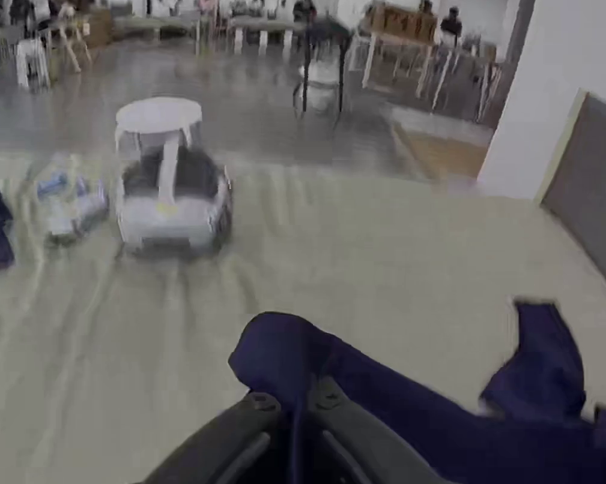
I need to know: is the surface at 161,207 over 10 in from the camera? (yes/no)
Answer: Yes
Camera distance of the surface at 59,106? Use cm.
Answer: Approximately 254 cm
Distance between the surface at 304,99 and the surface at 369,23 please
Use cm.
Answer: Approximately 168 cm
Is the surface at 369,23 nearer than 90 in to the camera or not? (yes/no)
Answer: No
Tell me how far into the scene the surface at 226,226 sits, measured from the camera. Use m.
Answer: Approximately 0.63 m
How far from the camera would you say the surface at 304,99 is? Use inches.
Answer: Approximately 107 in
